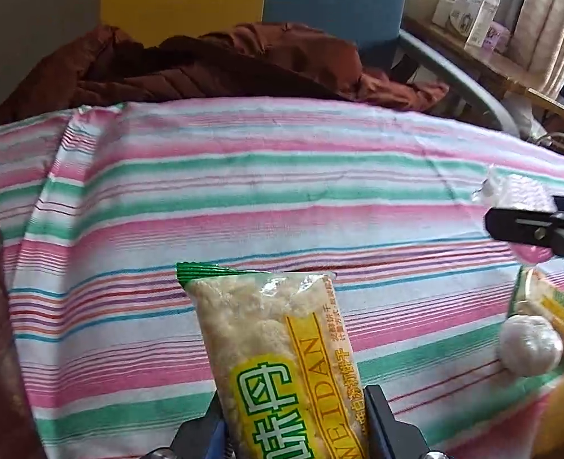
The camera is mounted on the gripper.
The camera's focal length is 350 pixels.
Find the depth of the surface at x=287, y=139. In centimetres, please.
That's 31.0 centimetres.
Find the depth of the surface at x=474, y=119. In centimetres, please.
That's 64.6 centimetres.
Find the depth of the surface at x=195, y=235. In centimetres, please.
That's 21.7 centimetres.
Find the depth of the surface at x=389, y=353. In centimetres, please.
That's 18.1 centimetres.
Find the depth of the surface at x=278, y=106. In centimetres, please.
That's 35.5 centimetres.
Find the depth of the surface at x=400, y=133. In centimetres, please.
That's 36.3 centimetres.
